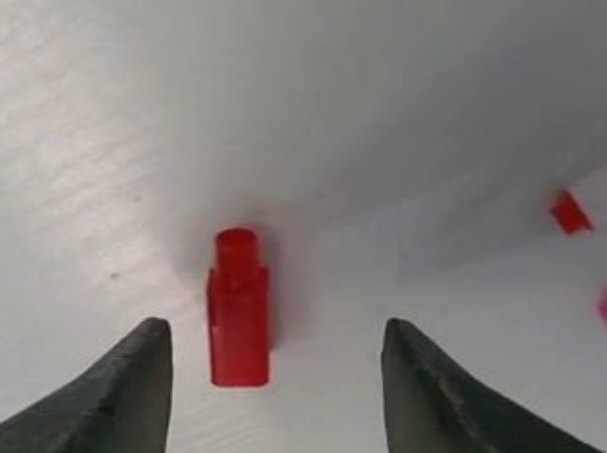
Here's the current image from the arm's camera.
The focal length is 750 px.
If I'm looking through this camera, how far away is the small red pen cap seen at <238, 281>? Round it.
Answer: 15 centimeters
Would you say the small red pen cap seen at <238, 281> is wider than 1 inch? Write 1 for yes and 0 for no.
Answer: 0
